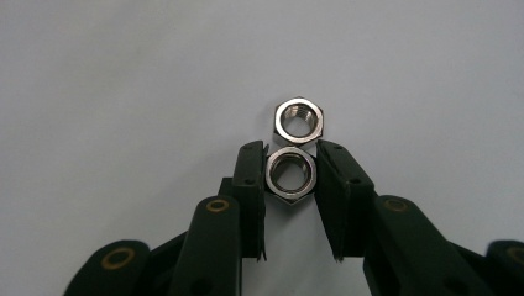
Query: In the real world, how wide is the small shiny steel hexagonal nut near (299, 107) (millimeters)? Format: JSON
Result: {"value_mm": 17}
Query: What is the Euclidean distance between the small metal nut near (289, 154) and the small shiny steel hexagonal nut near (299, 107) (millimeters)? Format: JSON
Result: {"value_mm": 31}
Query: Tell me the distance between the camera and the small shiny steel hexagonal nut near (299, 107). Give it in millimeters. Format: JSON
Result: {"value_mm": 119}
Query: Say the depth of the small metal nut near (289, 154). Give it in millimeters. Format: JSON
Result: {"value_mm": 97}
